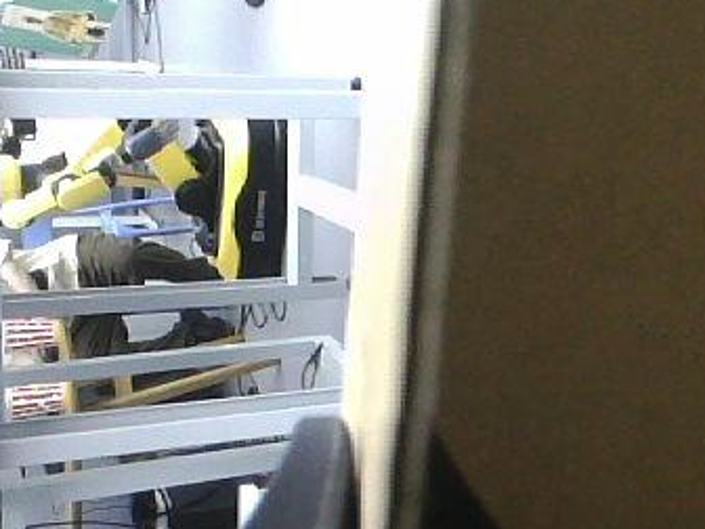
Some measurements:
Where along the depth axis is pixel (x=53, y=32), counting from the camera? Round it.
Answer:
338 cm
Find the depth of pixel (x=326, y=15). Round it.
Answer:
313 cm
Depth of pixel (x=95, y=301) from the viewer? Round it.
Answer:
305 cm
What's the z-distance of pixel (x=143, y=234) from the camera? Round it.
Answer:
378 cm
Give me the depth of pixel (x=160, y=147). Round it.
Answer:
345 cm
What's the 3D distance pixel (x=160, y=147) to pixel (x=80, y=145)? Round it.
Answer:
28 cm
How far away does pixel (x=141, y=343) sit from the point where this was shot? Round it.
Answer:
386 cm
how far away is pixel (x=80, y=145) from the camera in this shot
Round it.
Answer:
350 cm
